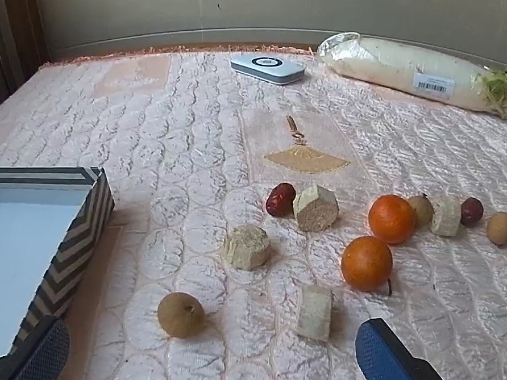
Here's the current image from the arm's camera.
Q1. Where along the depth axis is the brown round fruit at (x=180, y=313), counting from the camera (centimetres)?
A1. The range from the camera to the brown round fruit at (x=180, y=313) is 17.3 centimetres.

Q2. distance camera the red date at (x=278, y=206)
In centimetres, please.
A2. In camera coordinates, the red date at (x=278, y=206) has a depth of 24.0 centimetres.

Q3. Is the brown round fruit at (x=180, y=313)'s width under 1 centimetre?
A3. No

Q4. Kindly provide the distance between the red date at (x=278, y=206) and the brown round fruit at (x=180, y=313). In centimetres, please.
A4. The 3D distance between the red date at (x=278, y=206) and the brown round fruit at (x=180, y=313) comes to 10.9 centimetres.

